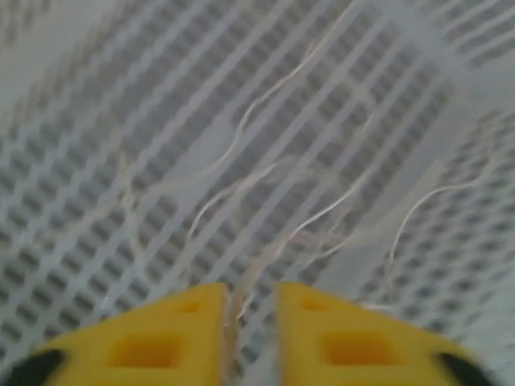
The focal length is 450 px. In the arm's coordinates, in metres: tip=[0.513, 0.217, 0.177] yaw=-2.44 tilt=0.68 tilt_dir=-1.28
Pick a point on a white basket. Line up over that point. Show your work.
White basket: pixel (90, 12)
Going straight down, the gripper lands at: (170, 252)
Gap right in the picture: about -0.041 m
Gap up in the picture: about 0.114 m
Picture right, in the arm's axes = (cos(yaw), sin(yaw)) = (cos(-2.44), sin(-2.44)) = (-0.764, -0.645)
Picture up, in the arm's axes = (-sin(yaw), cos(yaw)) = (0.645, -0.764)
Move = gap right * picture right + gap up * picture up = -0.041 * (-0.764, -0.645) + 0.114 * (0.645, -0.764) = (0.105, -0.061) m
Goal = tip + move = (0.513, 0.217) + (0.105, -0.061) = (0.618, 0.156) m
Distance to move = sqrt(0.105^2 + (-0.061)^2) = 0.121 m
Already lined up (within 0.02 m)? 0.121 >= 0.02, so no
